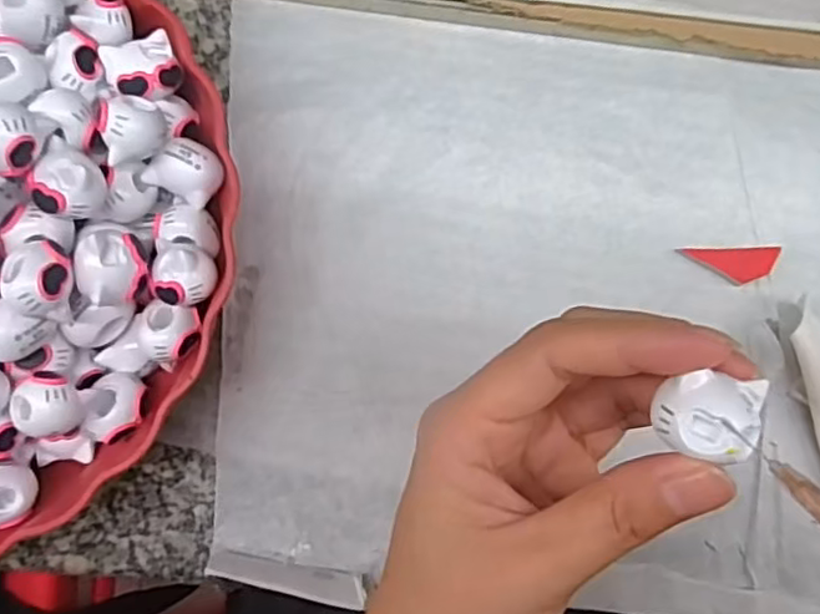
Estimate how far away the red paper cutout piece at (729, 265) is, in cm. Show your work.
Edges: (678, 255), (780, 253)
Physical size ≈ 4.2 cm
Size in pixels = sqrt((780 - 678)^2 + (255 - 253)^2) = 102 px
Focal length ≈ 740 px
Depth = focal length * physical size / size in pixels = 740 * 4.2 / 102 = 30.5 cm
